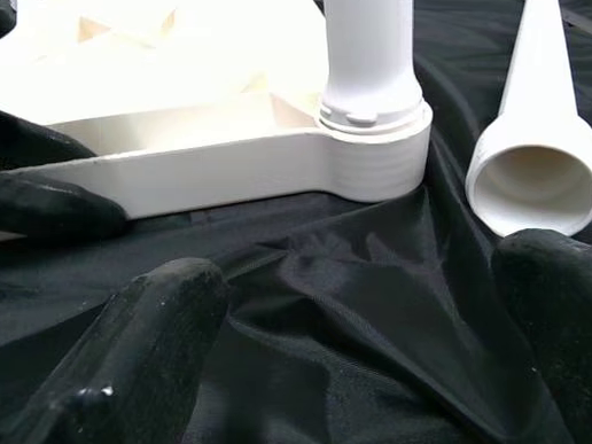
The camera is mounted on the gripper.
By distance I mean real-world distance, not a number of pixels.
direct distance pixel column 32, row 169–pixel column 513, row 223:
8 inches
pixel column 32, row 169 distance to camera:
8 inches
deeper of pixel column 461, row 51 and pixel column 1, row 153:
pixel column 461, row 51
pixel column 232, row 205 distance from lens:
9 inches
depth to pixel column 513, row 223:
8 inches
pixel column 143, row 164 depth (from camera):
8 inches
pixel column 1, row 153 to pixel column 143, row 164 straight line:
3 inches
